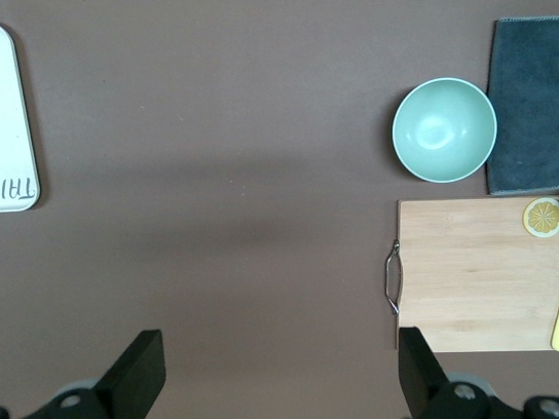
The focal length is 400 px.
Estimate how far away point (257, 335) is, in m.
0.615
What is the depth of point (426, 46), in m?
0.536
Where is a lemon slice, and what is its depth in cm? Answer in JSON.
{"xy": [545, 216], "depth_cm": 56.1}
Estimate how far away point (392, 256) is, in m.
0.584
